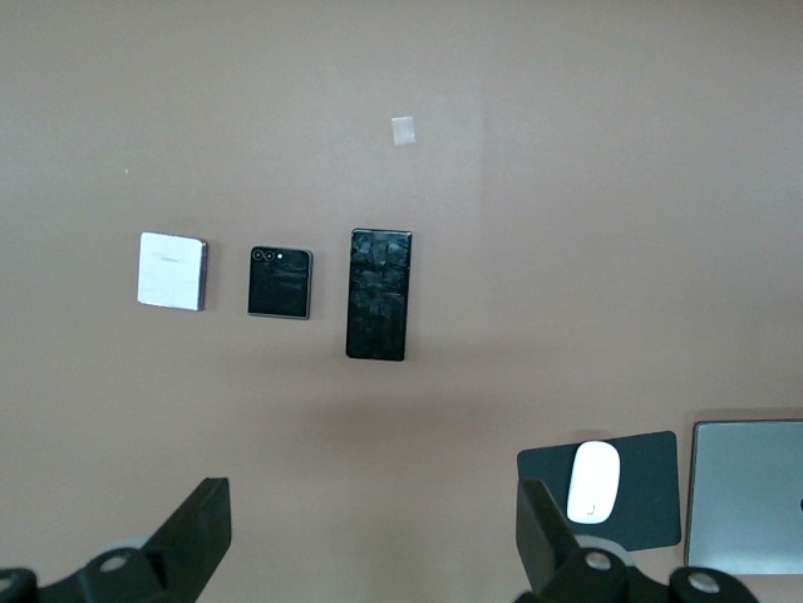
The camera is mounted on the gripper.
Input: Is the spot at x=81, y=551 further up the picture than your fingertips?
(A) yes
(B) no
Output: (B) no
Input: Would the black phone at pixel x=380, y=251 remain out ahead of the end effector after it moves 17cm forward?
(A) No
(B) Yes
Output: (B) Yes
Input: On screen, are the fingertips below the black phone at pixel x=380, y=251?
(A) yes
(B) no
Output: (A) yes
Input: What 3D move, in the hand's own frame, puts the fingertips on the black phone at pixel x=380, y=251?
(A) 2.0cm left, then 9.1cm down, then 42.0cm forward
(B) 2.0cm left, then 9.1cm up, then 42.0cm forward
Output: (B) 2.0cm left, then 9.1cm up, then 42.0cm forward
